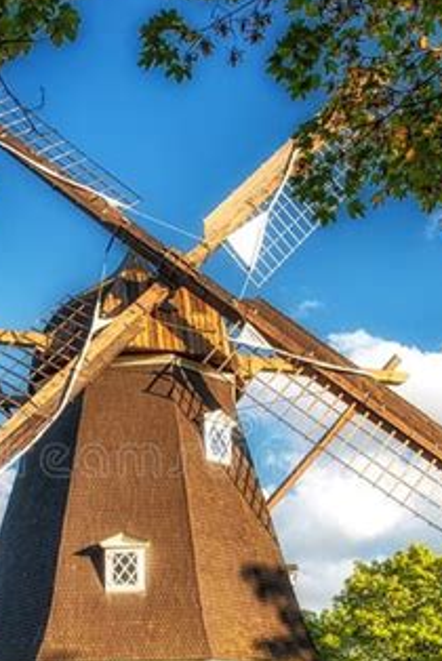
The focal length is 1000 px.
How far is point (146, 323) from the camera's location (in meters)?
19.1

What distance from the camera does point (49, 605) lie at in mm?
16015

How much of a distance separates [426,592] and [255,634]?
75.1 ft

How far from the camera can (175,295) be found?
786 inches

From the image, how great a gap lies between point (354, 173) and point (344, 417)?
40.8 ft

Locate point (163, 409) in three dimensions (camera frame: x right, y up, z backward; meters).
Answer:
(-1.09, -1.49, -18.59)

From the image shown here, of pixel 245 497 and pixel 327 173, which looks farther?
pixel 245 497

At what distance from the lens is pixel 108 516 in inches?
677

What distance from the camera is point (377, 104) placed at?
8.33m

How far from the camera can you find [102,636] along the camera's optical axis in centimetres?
1564

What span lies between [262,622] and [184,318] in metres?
6.18

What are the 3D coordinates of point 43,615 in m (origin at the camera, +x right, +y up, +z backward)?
(-2.93, -4.70, -15.94)

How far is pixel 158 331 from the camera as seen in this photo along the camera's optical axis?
19223mm

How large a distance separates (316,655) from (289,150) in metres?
11.1

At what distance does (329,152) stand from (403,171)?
72 cm

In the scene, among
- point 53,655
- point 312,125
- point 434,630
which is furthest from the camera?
point 434,630

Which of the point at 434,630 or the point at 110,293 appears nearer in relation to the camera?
the point at 110,293

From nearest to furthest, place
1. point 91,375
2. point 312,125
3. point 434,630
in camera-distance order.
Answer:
point 312,125 < point 91,375 < point 434,630

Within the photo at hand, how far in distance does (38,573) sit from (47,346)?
464 cm

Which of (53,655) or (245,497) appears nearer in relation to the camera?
(53,655)

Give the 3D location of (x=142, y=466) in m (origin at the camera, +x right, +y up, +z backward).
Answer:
(-1.43, -2.47, -17.89)

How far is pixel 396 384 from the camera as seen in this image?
20.8m

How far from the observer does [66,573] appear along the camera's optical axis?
16.4 metres
